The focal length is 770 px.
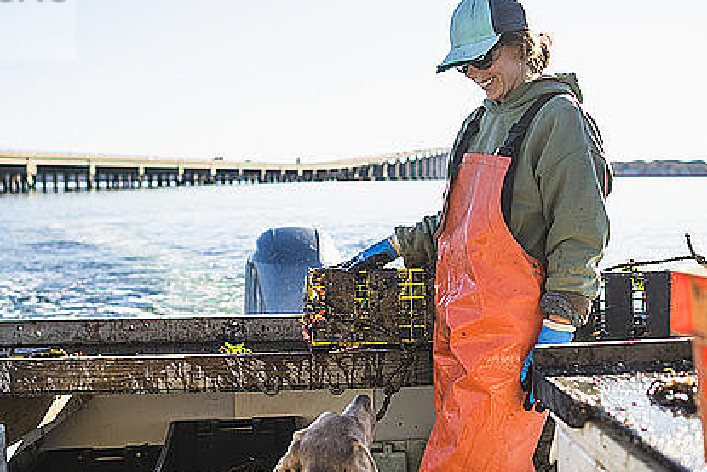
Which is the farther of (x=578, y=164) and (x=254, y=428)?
(x=254, y=428)

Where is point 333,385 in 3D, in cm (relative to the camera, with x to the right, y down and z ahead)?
(-11, 80, 407)

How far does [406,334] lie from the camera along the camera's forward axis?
4.05 metres

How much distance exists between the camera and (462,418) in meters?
3.16

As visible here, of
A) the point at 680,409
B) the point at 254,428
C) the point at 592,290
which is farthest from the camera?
the point at 254,428

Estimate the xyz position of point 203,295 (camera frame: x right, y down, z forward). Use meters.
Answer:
(-3.32, 1.32, 16.81)

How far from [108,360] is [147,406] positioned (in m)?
1.09

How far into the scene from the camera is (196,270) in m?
20.5

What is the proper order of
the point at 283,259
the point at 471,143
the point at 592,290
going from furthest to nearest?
the point at 283,259
the point at 471,143
the point at 592,290

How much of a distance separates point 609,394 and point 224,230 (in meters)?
31.2

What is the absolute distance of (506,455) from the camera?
318 centimetres

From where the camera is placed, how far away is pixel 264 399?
4986 millimetres

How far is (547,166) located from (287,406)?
102 inches

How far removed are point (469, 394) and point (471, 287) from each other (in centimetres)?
44

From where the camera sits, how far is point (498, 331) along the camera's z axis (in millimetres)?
3130

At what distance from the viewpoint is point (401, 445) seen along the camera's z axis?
4.74m

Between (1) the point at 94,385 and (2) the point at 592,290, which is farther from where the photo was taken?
(1) the point at 94,385

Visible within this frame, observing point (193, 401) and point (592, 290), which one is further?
point (193, 401)

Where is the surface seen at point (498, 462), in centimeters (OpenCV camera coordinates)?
(61, 95, 317)

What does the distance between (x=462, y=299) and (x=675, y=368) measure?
1.01 m

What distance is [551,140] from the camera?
3.14m

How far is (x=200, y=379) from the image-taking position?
398cm

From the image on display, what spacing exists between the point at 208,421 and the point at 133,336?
30.9 inches
